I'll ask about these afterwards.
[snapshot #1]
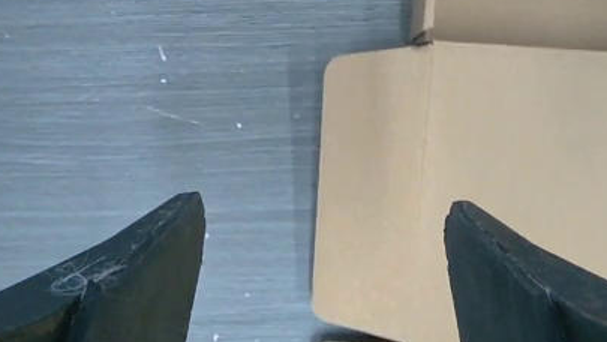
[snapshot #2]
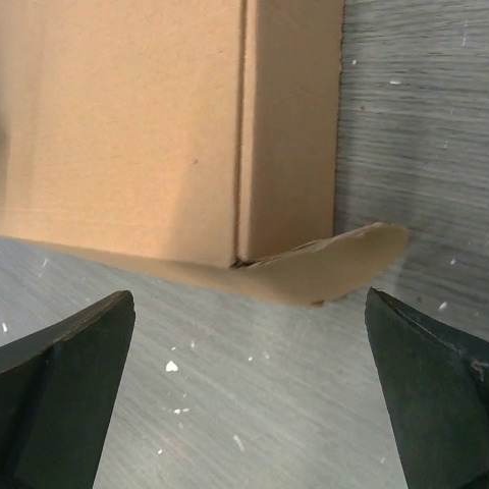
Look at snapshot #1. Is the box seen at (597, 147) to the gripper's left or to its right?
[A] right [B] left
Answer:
A
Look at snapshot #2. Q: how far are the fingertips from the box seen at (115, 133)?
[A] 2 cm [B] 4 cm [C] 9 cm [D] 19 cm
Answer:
C
